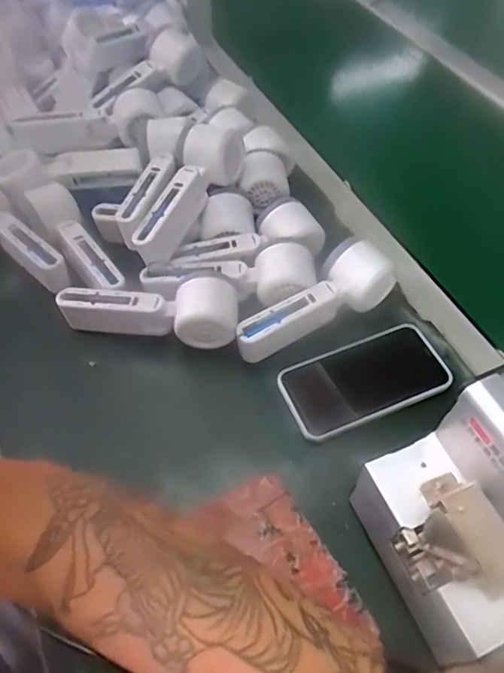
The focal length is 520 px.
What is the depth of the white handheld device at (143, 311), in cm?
48.0
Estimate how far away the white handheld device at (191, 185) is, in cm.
50.9
